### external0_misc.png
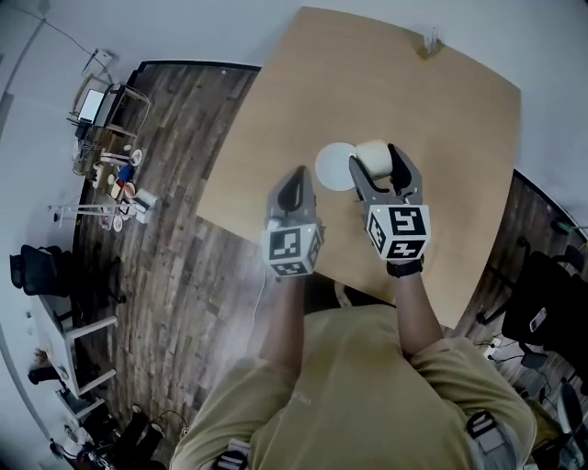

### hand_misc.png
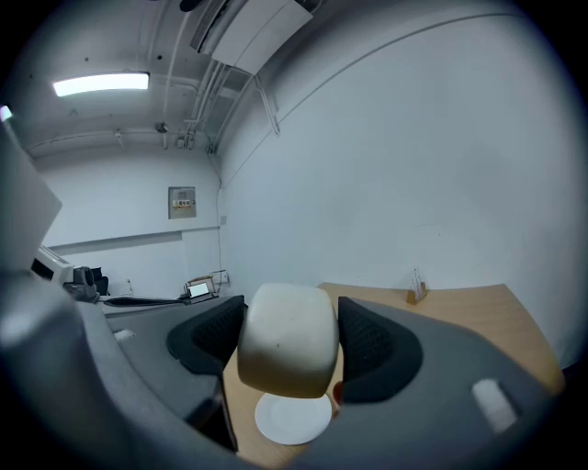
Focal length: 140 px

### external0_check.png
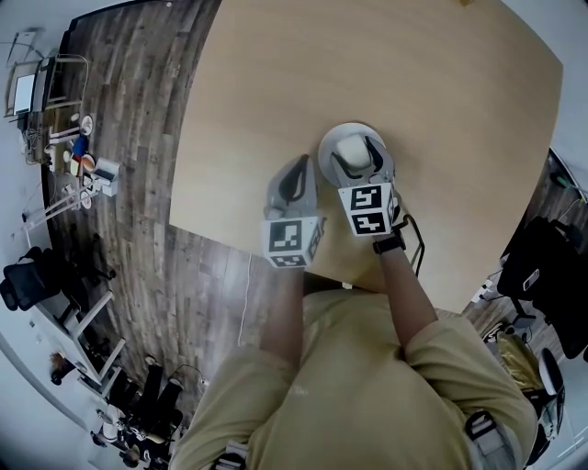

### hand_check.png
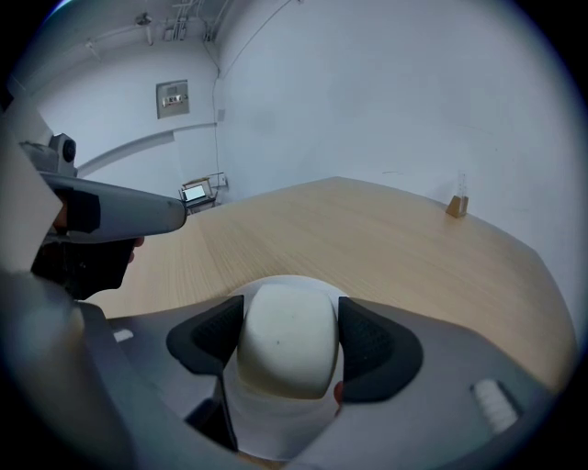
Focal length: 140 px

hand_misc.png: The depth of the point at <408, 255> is 0.51 m.
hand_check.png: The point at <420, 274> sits 0.17 m from the camera.
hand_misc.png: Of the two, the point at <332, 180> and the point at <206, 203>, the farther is the point at <206, 203>.
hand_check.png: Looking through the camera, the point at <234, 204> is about 0.44 m away.
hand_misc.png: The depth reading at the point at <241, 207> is 1.60 m.
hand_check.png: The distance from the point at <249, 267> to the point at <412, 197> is 0.55 m.
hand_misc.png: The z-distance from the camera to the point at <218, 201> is 2.12 m.
